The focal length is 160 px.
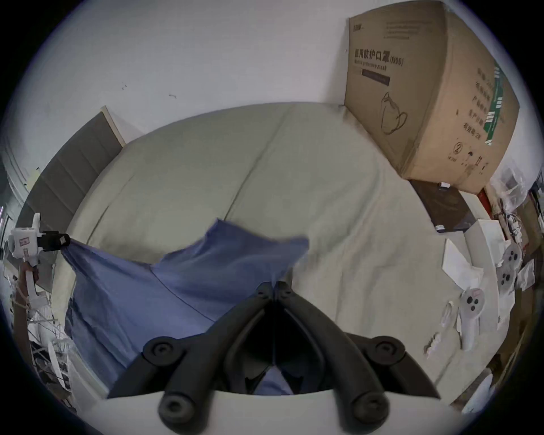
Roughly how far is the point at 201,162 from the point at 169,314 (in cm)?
38.2

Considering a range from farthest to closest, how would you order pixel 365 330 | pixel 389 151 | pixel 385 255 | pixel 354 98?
1. pixel 354 98
2. pixel 389 151
3. pixel 385 255
4. pixel 365 330

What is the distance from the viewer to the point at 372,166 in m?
0.35

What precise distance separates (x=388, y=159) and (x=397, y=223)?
0.24 m

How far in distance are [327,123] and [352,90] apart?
292 millimetres

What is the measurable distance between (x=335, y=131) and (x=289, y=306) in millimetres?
548

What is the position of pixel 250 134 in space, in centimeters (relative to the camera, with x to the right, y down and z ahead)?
(-7.1, -27.4, 47.7)

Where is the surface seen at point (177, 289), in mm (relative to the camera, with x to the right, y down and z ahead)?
(-149, 112, 209)

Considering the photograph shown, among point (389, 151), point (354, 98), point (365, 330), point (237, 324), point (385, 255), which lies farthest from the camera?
point (354, 98)

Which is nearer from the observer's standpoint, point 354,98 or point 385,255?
point 385,255

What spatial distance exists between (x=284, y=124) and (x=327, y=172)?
289 mm

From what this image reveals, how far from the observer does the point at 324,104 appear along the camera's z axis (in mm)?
637

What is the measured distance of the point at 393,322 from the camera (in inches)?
6.33

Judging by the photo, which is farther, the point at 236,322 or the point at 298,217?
the point at 298,217

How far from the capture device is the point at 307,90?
0.63 metres

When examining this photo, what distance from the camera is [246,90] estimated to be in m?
0.64

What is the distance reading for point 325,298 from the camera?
200mm

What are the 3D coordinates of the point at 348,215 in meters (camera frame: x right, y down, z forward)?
(0.140, -0.005, 0.273)

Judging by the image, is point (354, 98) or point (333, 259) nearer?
point (333, 259)

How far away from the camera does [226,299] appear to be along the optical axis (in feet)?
0.64

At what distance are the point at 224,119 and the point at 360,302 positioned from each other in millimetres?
772

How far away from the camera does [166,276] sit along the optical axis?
220 mm

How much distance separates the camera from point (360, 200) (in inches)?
11.35
